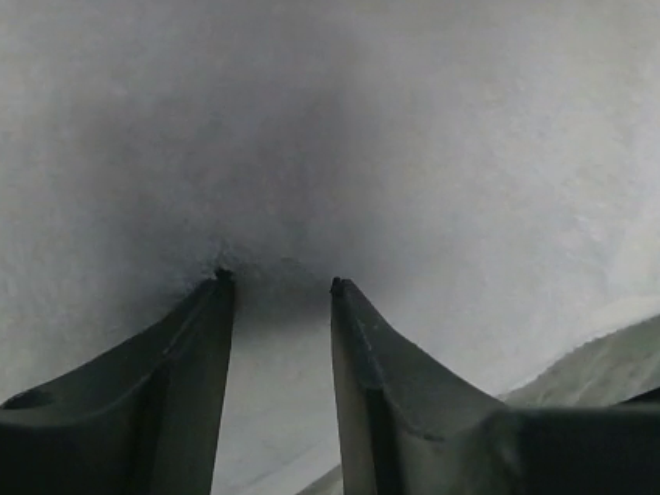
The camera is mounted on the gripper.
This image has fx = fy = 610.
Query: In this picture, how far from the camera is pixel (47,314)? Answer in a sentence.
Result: From the lens, pixel (47,314) is about 0.129 m away.
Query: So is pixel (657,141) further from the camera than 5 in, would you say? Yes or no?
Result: Yes
